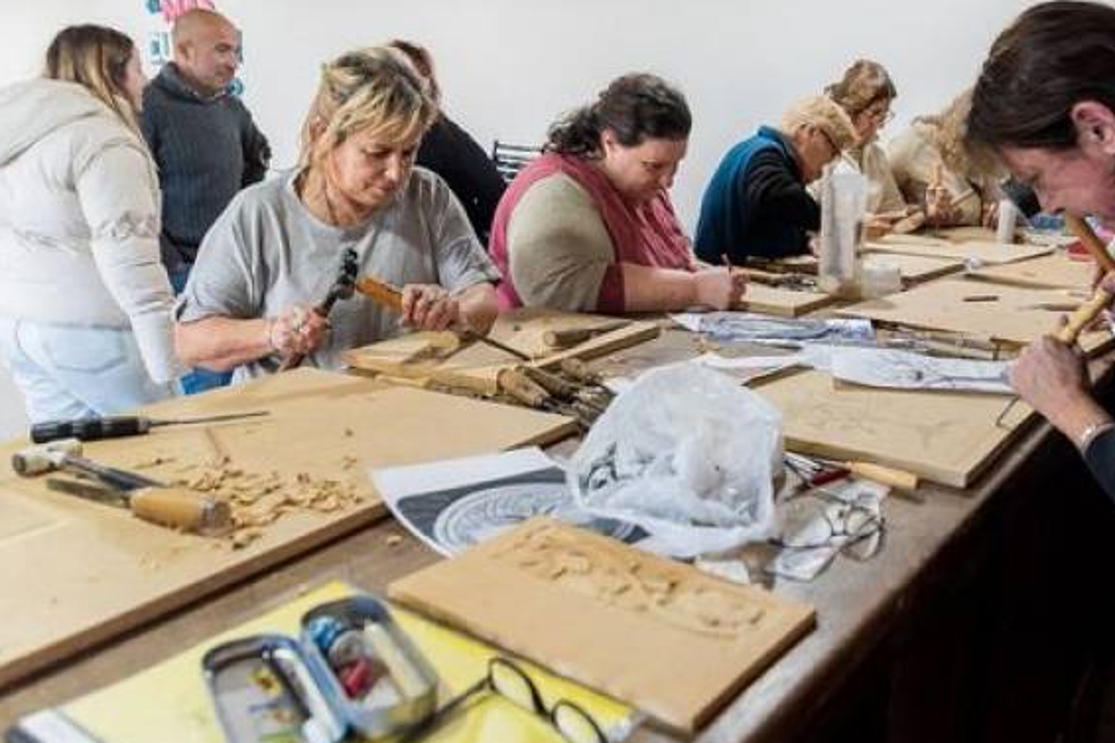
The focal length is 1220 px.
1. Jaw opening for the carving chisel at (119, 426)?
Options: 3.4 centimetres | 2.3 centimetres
2.3 centimetres
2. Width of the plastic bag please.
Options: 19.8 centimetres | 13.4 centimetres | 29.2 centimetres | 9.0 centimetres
19.8 centimetres
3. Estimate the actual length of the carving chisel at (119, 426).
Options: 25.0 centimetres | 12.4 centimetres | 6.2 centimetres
25.0 centimetres
